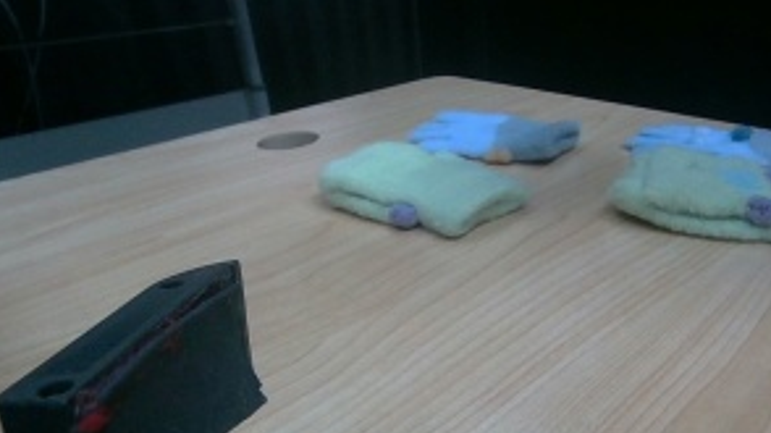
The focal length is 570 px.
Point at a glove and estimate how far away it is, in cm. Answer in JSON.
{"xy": [491, 137], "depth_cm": 41.1}
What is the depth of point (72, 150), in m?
1.428
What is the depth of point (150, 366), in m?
0.066
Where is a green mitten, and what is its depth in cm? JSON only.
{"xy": [399, 185], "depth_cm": 31.7}
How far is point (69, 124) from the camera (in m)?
1.461
